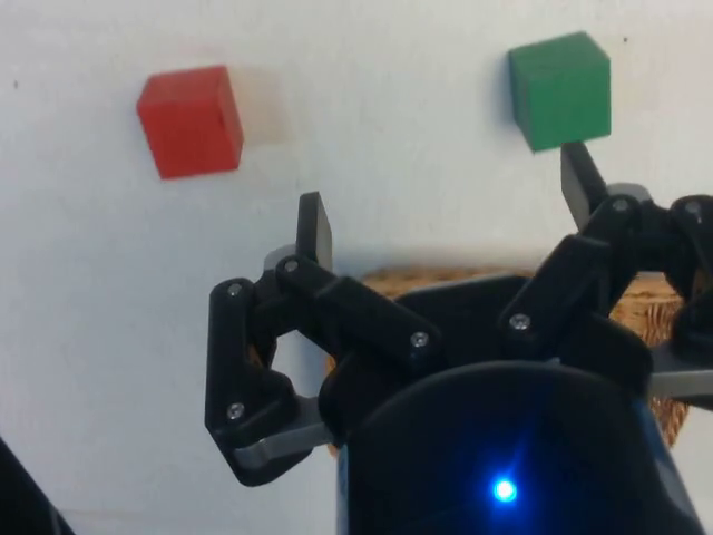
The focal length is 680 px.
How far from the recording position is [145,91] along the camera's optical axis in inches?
16.25

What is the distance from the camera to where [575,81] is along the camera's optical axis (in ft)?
1.31

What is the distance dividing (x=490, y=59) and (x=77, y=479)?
1.799ft

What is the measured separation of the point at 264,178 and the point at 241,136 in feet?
0.13

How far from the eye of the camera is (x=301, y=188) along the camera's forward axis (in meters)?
0.49

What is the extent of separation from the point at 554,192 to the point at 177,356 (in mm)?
336

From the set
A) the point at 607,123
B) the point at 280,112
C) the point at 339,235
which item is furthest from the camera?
the point at 339,235

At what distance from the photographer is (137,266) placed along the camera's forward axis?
0.52 m

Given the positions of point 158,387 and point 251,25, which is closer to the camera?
point 251,25

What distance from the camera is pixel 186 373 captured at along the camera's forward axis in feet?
1.95

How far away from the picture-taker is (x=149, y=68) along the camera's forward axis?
1.418ft

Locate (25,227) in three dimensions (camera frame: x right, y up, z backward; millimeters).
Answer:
(-243, 38, -498)

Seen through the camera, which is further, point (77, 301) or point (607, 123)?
point (77, 301)

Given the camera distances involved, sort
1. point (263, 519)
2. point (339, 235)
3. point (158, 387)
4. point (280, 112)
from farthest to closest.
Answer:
point (263, 519) → point (158, 387) → point (339, 235) → point (280, 112)

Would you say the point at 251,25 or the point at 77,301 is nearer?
the point at 251,25

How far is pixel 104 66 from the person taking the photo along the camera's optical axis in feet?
1.41

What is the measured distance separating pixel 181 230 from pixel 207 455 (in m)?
0.26

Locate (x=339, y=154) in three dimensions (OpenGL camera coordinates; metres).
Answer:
(-0.014, 0.088, -0.474)

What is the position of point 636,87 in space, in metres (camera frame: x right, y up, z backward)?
(0.185, 0.128, -0.455)

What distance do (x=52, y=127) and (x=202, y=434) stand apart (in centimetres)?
31.6

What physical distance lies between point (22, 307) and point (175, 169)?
0.701 feet

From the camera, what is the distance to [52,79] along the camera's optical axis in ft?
1.42

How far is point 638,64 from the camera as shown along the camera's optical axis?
44.5cm
